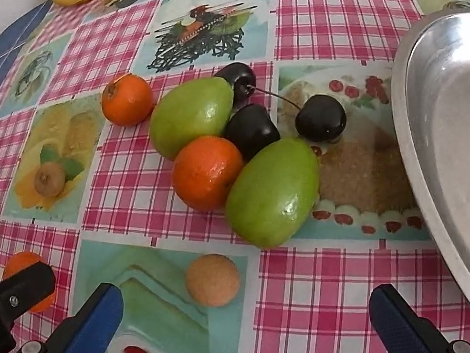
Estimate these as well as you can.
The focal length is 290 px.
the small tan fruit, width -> Approximately 0.027 m
